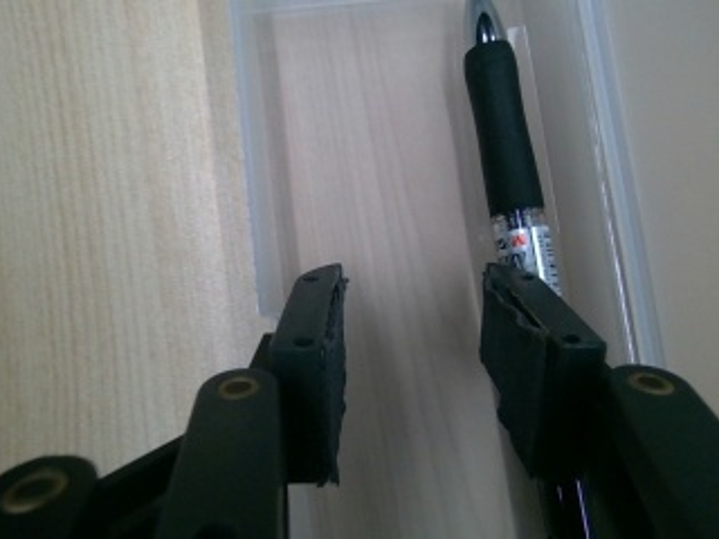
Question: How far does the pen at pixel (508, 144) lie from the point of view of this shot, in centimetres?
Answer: The pen at pixel (508, 144) sits about 10.9 centimetres away.

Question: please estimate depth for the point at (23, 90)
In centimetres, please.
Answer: It's roughly 11.6 centimetres from the lens.

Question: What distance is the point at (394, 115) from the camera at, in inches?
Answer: The point at (394, 115) sits about 4.6 inches away.

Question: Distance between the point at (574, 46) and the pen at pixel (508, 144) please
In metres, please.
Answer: I get 0.036 metres.

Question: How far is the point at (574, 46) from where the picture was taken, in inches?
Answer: Close to 4.7 inches.

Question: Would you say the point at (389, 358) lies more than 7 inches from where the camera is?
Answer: No

